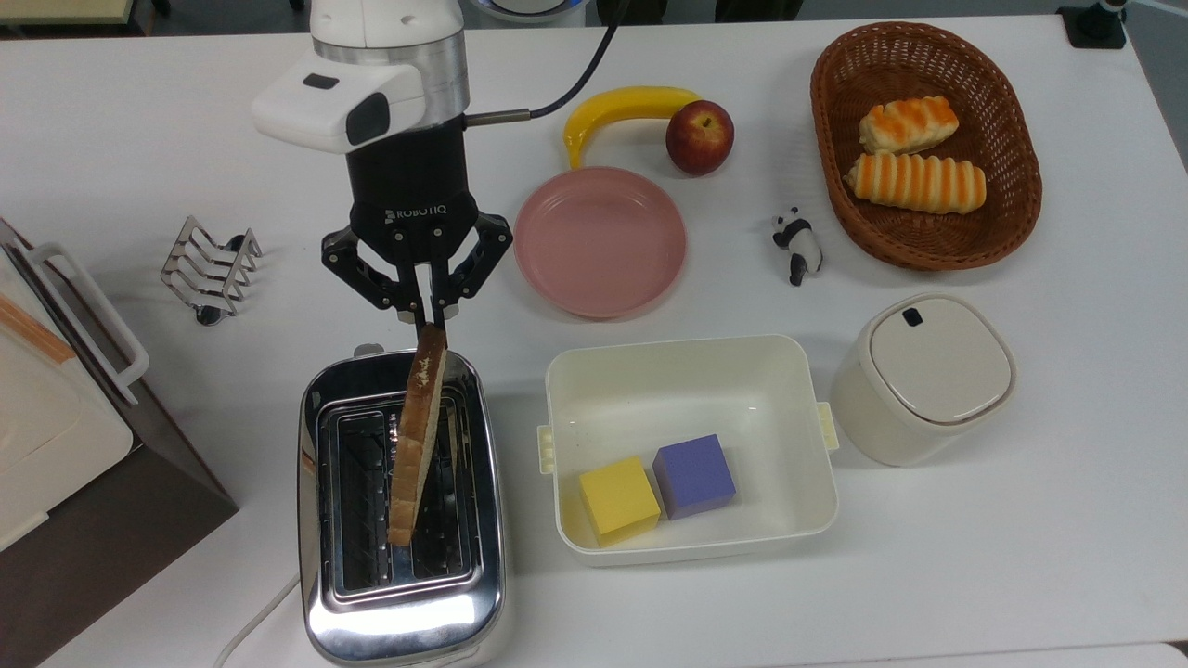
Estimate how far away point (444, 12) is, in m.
0.463
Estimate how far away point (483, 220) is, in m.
0.568
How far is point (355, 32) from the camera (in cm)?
44.7
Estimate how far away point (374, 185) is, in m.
0.508
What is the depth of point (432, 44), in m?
0.462
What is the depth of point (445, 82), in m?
0.479
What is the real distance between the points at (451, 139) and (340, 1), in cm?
10.0
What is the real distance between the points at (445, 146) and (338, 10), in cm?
9.6
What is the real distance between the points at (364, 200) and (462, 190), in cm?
6.2
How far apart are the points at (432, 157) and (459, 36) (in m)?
0.072
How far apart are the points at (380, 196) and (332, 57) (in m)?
0.086
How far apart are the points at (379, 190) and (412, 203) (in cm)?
2.1
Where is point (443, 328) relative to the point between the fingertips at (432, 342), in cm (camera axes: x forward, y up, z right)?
-1.8, 1.0, 1.1
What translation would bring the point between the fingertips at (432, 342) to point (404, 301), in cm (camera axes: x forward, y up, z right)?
-4.0, 3.0, -1.2
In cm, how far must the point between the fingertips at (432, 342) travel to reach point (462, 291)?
5.6
